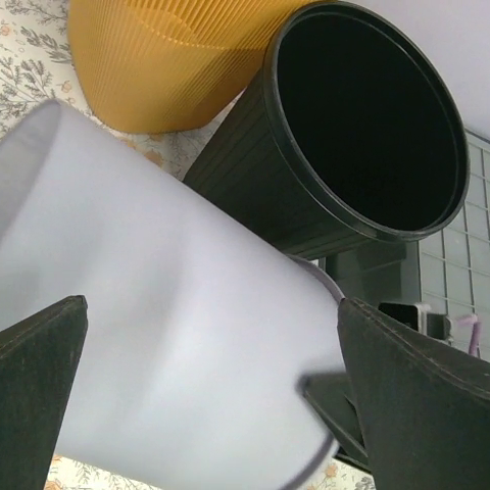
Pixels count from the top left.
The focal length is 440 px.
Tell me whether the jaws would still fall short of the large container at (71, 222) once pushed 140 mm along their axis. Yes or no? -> No
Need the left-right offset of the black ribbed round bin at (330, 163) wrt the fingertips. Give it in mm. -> right 140
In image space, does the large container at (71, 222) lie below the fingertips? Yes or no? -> No
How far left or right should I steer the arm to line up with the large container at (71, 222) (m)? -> left 0.07
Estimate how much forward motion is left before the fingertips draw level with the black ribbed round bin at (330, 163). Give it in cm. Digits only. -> 35
